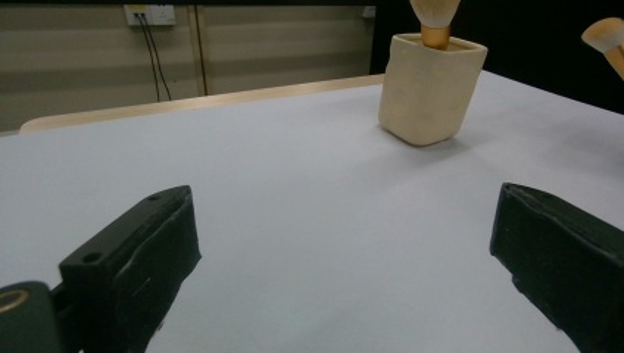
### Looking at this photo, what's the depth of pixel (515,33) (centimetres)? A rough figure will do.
about 87 centimetres

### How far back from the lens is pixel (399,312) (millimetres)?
about 195 millimetres

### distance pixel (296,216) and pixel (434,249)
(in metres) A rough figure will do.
about 0.11 metres

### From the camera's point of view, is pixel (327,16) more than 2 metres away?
no

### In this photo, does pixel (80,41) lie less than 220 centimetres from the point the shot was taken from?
yes

